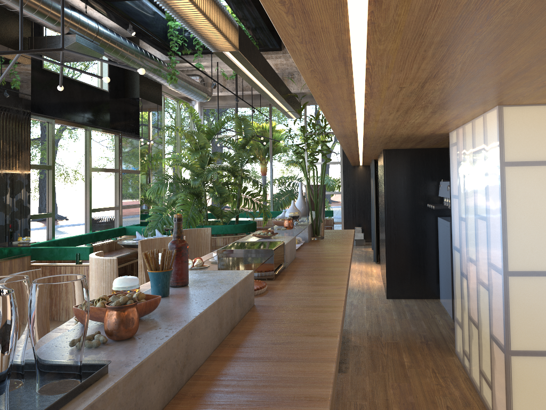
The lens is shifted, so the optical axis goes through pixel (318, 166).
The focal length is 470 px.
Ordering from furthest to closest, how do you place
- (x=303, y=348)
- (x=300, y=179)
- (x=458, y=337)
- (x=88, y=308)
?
(x=300, y=179)
(x=458, y=337)
(x=303, y=348)
(x=88, y=308)

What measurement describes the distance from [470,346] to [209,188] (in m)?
6.67

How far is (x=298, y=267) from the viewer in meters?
3.00

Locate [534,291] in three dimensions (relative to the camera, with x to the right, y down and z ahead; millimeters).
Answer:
(1275, 732, 2795)

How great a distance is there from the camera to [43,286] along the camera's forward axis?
0.87 metres

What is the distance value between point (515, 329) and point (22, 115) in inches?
234

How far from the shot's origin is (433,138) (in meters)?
4.98

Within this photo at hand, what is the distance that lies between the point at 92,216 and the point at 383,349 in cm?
584

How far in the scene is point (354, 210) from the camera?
12559mm

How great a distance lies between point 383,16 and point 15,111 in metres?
5.92

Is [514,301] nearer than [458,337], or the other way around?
[514,301]

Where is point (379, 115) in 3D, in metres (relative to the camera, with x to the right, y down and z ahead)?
(0.41, -0.34, 3.17)

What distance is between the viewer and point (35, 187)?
673cm

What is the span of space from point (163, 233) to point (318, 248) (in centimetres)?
568

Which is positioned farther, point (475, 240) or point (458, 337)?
point (458, 337)

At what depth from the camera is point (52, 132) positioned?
702 cm

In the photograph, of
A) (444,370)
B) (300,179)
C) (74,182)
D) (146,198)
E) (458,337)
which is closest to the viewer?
(444,370)

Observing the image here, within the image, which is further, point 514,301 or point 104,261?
point 104,261

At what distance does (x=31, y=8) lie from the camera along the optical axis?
17.0 ft

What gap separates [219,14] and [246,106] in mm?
10986

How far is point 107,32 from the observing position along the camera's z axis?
661 cm

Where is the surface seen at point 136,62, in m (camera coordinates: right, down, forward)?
(-2.90, -1.67, 7.56)

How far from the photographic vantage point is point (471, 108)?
2926mm
